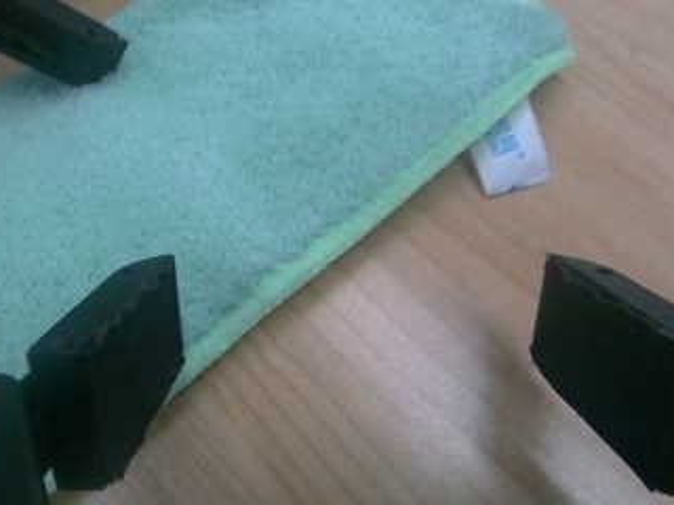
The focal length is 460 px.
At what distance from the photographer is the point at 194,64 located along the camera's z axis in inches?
5.96

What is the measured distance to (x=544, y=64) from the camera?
0.458 feet

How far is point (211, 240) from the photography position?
11.9 centimetres

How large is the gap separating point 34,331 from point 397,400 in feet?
0.281

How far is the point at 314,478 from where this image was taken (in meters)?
0.101

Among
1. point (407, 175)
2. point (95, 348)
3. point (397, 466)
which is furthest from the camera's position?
point (407, 175)

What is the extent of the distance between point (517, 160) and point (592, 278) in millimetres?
65

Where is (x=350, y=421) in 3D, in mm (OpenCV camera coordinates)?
(3, 40, 107)

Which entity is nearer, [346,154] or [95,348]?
[95,348]

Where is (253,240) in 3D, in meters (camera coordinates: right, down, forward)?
(-0.022, -0.003, 0.119)

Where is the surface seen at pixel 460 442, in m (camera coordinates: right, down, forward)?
(0.028, 0.043, 0.105)

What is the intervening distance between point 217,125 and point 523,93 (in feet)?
0.301

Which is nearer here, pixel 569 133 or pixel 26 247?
pixel 26 247

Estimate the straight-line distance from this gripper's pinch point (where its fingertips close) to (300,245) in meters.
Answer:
0.017

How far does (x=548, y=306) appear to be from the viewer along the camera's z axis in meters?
0.087

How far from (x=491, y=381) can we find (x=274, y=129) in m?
0.091

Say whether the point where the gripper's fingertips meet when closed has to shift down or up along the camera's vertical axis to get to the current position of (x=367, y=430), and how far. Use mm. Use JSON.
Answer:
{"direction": "down", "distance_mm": 35}

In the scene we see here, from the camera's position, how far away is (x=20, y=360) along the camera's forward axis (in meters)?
0.094

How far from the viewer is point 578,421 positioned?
0.106m

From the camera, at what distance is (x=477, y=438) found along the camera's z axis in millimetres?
105

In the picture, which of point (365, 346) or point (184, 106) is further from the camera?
point (184, 106)

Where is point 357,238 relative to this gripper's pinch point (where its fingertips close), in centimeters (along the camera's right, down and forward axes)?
(0.1, -1.0, 1.0)

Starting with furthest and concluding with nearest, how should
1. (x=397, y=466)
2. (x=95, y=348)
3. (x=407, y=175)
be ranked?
(x=407, y=175), (x=397, y=466), (x=95, y=348)

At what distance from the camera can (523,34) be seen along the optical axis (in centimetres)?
14.5

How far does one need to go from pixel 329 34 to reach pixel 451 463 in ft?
0.438

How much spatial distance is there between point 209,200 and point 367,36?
78mm

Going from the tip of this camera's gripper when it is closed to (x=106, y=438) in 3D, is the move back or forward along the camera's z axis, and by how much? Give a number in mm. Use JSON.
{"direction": "back", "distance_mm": 50}
